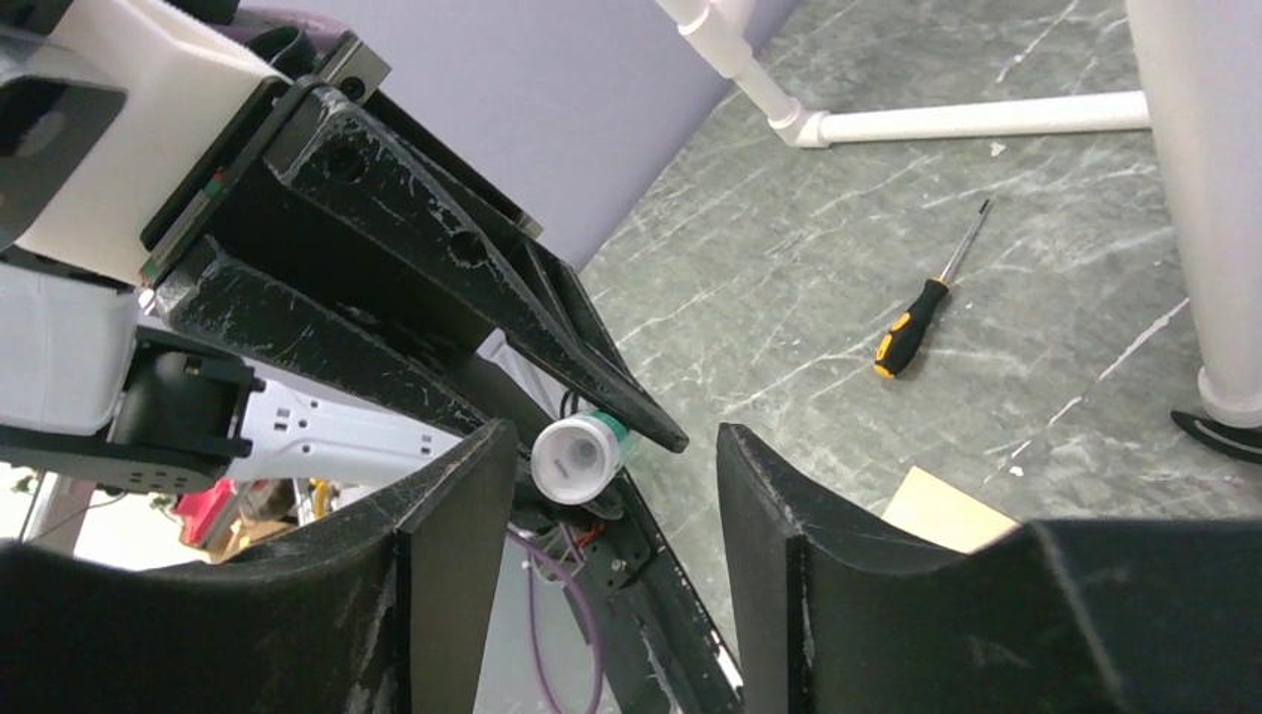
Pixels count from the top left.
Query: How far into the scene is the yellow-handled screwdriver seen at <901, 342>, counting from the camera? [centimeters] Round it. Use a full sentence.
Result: The camera sees the yellow-handled screwdriver seen at <901, 342> at a depth of 49 cm.
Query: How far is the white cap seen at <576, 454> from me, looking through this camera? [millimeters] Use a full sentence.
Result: In camera coordinates, the white cap seen at <576, 454> has a depth of 167 mm.
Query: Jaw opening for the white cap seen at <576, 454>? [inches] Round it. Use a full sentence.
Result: The true width of the white cap seen at <576, 454> is 1 in.
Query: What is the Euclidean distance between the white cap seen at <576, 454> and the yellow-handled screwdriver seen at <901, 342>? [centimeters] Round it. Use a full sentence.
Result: As the crow flies, the white cap seen at <576, 454> to the yellow-handled screwdriver seen at <901, 342> is 39 cm.
